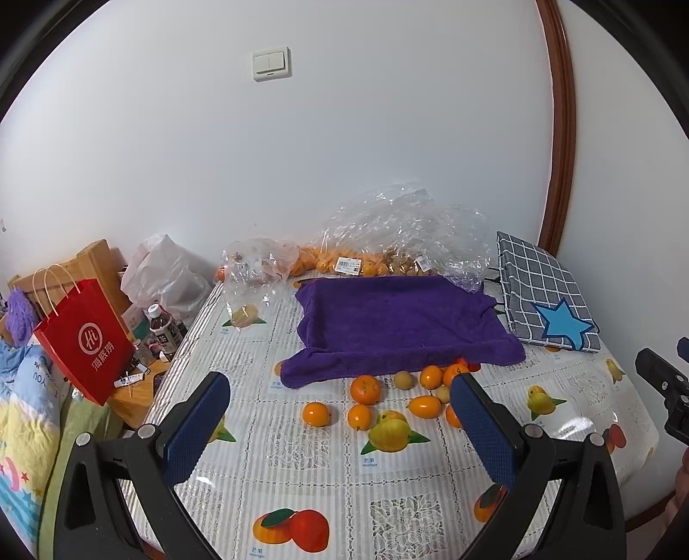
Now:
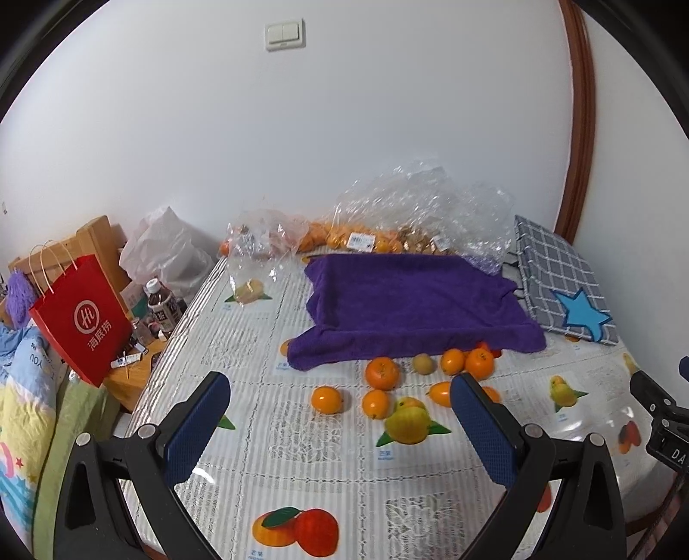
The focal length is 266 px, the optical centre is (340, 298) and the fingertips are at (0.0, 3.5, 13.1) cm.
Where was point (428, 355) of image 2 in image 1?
[408, 372]
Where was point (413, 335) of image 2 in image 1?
[394, 355]
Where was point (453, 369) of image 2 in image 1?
[432, 384]
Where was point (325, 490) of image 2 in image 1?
[316, 494]
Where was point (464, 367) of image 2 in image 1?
[442, 381]
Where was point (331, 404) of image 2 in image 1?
[320, 418]
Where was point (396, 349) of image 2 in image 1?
[379, 367]
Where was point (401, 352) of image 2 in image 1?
[383, 370]
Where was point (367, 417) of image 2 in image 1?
[353, 429]
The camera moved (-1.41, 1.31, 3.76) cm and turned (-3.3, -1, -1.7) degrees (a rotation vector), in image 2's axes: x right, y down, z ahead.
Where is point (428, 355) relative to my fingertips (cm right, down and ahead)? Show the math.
Same point in image 1: (408, 372)
Lens distortion: too large to triangulate
Depth ≈ 32.4 cm
Right of the camera ≈ 11.3 cm
Down from the camera ≈ 7.3 cm
Offset = (right, down, depth) - fingertips = (11.3, 7.3, 32.4) - (0.0, 3.5, 13.1) = (11.3, 3.8, 19.3) cm
Is that point where the fingertips would close? no
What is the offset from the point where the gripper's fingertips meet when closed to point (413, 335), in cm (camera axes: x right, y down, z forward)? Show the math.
Same point in image 1: (394, 355)
Lens distortion: too large to triangulate
Depth ≈ 33.2 cm
Right of the camera ≈ 9.4 cm
Down from the camera ≈ 4.7 cm
Offset = (right, down, depth) - fingertips = (9.4, 4.7, 33.2) - (0.0, 3.5, 13.1) = (9.4, 1.2, 20.1) cm
Is that point where the fingertips would close? no
